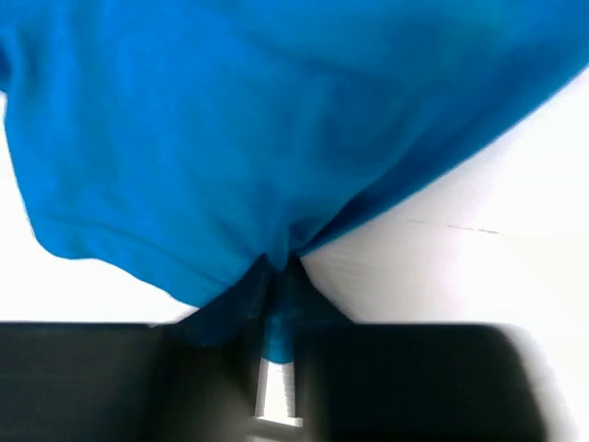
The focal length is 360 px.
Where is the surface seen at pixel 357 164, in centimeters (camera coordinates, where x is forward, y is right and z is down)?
(12.2, 2.1, -2.1)

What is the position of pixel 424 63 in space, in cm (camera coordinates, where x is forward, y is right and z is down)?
(10.4, 3.8, -4.7)

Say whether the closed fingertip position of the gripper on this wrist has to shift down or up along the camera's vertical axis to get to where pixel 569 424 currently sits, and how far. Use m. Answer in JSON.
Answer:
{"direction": "down", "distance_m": 0.081}

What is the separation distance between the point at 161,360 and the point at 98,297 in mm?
176

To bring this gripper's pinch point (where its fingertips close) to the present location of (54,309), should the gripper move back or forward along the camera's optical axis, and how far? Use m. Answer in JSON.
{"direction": "forward", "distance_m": 0.048}

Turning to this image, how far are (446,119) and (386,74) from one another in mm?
23

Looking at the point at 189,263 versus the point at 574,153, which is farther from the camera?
the point at 189,263

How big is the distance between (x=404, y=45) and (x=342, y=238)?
0.225 feet

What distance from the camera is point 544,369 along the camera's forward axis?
16.0 centimetres

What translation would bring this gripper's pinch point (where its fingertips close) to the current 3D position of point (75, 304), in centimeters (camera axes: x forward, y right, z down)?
(4.2, -11.1, 2.5)

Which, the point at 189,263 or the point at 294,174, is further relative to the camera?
the point at 189,263

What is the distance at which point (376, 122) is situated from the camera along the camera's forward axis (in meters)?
0.114

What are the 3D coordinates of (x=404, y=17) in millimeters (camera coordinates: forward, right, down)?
(99, 31, -58)

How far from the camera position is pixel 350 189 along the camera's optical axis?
126 millimetres

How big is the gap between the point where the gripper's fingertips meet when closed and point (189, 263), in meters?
0.043

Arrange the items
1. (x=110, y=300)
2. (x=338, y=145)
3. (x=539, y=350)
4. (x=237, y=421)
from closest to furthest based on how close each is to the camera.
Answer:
(x=237, y=421)
(x=338, y=145)
(x=539, y=350)
(x=110, y=300)

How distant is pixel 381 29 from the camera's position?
102 millimetres

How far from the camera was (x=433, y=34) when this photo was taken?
0.327 feet

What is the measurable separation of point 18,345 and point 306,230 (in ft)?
0.356

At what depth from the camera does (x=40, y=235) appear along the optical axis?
169mm

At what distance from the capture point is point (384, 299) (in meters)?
0.152

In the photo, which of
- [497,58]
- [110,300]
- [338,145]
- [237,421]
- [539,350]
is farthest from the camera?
[110,300]

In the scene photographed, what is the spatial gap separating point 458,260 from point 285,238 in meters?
0.066

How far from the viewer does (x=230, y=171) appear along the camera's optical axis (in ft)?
0.443

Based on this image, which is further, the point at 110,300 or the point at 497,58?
the point at 110,300

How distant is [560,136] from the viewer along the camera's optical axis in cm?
10.7

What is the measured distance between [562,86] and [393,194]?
0.183 ft
